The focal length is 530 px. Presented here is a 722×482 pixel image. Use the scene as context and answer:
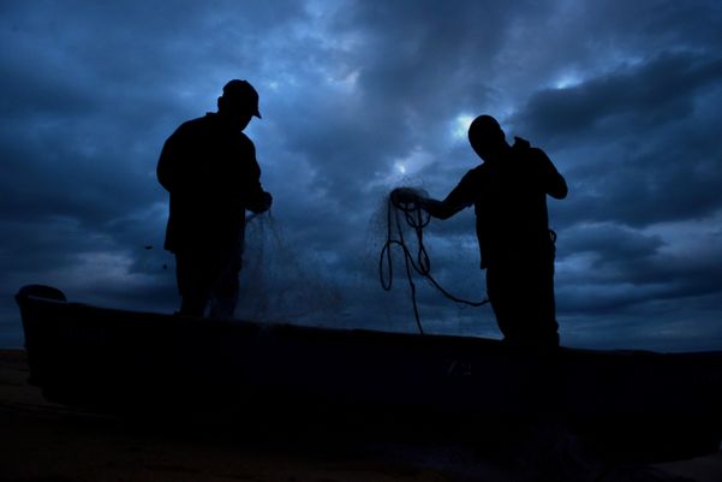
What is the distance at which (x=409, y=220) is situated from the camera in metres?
6.08

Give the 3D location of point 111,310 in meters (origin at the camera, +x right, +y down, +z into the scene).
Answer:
(-1.99, 0.56, 4.26)

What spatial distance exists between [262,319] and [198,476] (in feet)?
6.82

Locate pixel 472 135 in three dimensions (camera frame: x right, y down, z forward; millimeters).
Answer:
(1088, -1030, 5203)

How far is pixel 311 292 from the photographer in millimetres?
5617

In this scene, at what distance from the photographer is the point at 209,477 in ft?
9.93

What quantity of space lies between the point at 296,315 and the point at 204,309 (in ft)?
3.21

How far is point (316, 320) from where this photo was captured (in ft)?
18.4

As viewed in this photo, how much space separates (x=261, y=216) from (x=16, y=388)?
4841mm

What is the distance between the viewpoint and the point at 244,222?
4.99 metres

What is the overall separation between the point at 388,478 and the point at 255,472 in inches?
34.7

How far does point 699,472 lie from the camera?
22.9 feet

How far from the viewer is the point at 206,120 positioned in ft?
15.5

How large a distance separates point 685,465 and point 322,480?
21.8ft

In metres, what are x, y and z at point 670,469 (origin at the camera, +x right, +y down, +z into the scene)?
(4.14, 3.05, 7.13)

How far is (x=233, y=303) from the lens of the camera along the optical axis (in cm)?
486

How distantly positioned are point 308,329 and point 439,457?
58.1 inches

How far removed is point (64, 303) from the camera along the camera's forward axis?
432 cm
